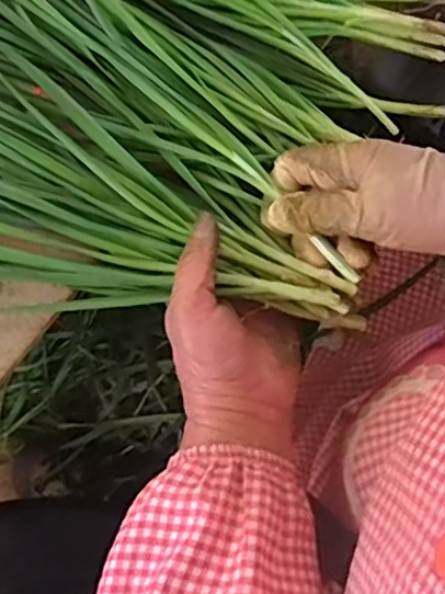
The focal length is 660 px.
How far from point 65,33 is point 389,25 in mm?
202

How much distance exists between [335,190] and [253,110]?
77mm

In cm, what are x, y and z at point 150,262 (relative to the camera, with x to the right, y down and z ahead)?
(-4.2, -2.1, 37.9)

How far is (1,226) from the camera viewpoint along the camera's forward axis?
38.2cm

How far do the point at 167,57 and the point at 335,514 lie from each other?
27.8 cm

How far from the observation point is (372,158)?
349mm

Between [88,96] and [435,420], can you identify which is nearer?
[435,420]

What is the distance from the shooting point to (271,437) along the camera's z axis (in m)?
0.359

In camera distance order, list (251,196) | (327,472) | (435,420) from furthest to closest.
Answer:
(327,472) → (251,196) → (435,420)

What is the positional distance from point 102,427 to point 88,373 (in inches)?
2.30

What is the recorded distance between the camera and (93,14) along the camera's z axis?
38.1cm

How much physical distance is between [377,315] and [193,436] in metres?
0.286

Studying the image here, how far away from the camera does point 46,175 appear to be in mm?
382

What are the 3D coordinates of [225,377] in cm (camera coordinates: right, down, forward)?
(0.0, 3.9, 34.9)

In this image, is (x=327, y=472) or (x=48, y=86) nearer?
(x=48, y=86)

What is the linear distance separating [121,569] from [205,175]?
210 mm

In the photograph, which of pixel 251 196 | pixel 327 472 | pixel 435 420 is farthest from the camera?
pixel 327 472

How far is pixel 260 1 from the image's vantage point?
39.6 centimetres

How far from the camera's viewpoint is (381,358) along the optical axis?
52.5 centimetres

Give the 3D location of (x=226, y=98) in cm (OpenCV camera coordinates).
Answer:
(0.3, -12.1, 39.5)

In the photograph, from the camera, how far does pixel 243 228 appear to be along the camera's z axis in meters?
0.398

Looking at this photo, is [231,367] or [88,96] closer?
[231,367]

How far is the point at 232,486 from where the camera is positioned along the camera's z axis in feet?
1.082
